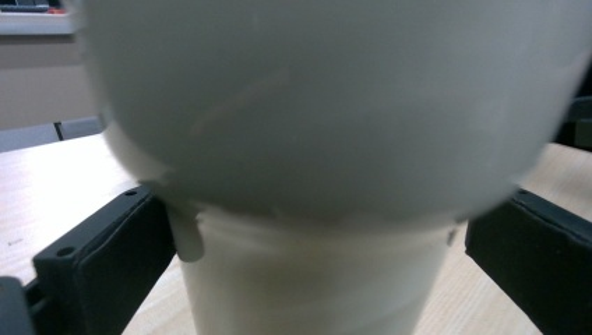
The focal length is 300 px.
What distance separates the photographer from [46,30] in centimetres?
113.2

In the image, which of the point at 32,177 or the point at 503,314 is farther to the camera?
the point at 32,177

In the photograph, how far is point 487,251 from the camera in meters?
0.082

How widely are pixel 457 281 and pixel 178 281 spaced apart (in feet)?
0.651

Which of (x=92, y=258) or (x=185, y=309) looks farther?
(x=185, y=309)

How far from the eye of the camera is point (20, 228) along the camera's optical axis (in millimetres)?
248

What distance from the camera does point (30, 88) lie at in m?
1.192

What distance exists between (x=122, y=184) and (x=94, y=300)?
0.293 meters

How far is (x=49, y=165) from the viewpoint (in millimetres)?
349

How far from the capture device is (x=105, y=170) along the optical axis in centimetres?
34.2

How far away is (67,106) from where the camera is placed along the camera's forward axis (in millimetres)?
1295

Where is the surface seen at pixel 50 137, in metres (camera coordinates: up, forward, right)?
(0.192, 1.898, -1.548)

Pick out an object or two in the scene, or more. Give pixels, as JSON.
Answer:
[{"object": "tumbler", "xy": [314, 278]}]

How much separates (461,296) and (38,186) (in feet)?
1.301

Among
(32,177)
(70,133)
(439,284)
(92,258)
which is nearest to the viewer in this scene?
(92,258)

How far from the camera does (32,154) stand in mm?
372

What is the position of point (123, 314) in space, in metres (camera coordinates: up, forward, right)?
(-0.033, 0.068, -0.039)

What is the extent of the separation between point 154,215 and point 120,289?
0.79 inches
